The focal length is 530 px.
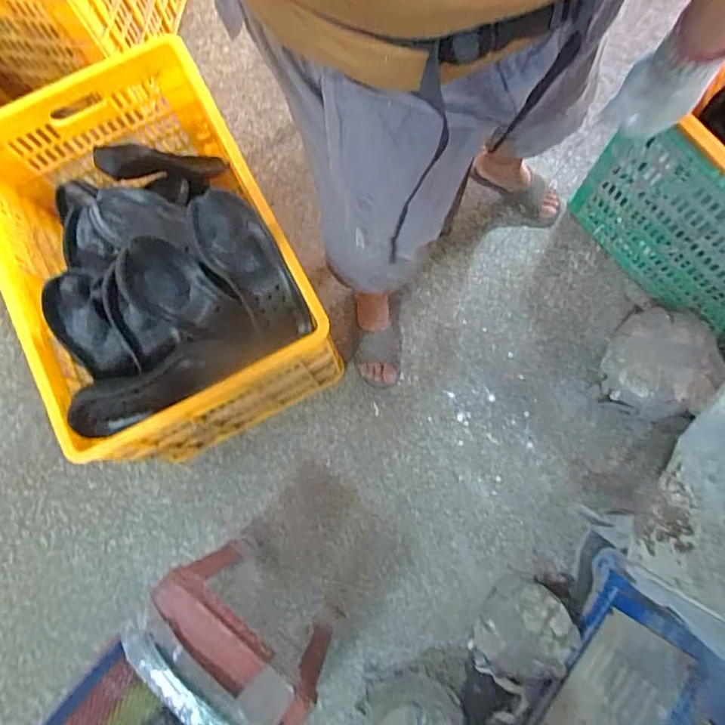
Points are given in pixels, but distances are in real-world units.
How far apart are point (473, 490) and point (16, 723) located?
112.3 centimetres

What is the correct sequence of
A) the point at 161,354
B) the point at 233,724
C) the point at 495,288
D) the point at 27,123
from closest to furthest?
the point at 233,724
the point at 161,354
the point at 27,123
the point at 495,288

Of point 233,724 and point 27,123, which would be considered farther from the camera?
point 27,123

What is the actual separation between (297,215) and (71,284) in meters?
0.648

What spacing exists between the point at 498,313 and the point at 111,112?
37.84 inches

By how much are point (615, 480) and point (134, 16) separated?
5.276 feet

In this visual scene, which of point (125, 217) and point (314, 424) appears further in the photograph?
point (314, 424)

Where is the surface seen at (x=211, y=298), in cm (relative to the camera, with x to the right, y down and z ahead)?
(-25.2, -10.7, 87.9)

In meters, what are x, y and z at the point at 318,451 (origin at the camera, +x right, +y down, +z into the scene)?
(-0.105, 0.212, 1.246)

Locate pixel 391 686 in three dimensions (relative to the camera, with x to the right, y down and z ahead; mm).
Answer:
(63, 705, 1143)

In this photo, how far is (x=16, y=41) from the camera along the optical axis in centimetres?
124.7

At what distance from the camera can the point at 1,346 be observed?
1328mm

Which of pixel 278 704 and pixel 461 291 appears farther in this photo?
pixel 461 291

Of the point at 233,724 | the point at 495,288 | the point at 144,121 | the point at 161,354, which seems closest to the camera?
the point at 233,724

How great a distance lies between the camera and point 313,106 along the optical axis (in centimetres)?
52.5

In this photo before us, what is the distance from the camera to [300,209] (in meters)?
1.362

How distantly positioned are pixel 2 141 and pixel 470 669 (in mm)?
1443

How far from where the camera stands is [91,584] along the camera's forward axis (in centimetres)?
120.3

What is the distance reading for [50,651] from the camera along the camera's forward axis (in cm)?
117.1

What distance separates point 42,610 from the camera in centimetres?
119.4

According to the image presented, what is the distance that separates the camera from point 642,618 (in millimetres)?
1039

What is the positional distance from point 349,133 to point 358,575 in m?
0.987

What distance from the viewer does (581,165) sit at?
1.355 m
